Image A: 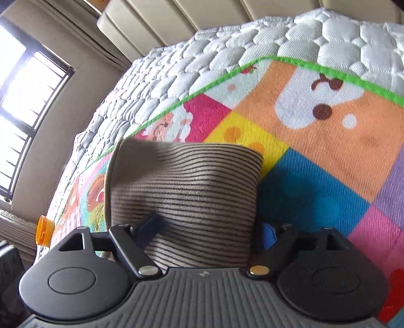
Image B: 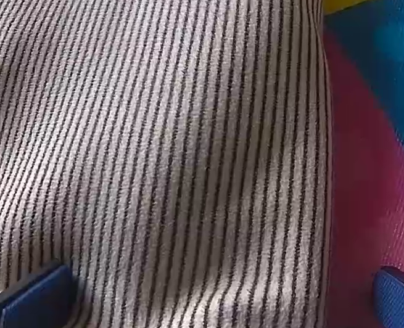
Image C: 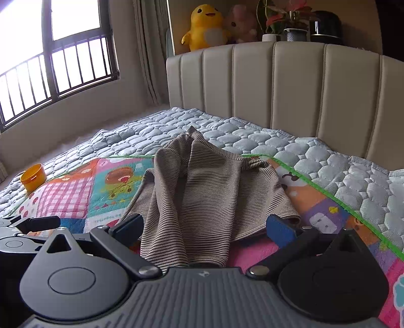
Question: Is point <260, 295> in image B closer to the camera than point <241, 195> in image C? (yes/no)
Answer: Yes.

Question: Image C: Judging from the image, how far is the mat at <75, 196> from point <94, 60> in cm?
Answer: 165.7 centimetres.

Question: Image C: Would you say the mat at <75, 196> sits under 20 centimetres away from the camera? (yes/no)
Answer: No.

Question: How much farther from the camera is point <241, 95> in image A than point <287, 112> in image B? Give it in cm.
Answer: 8.7 centimetres.

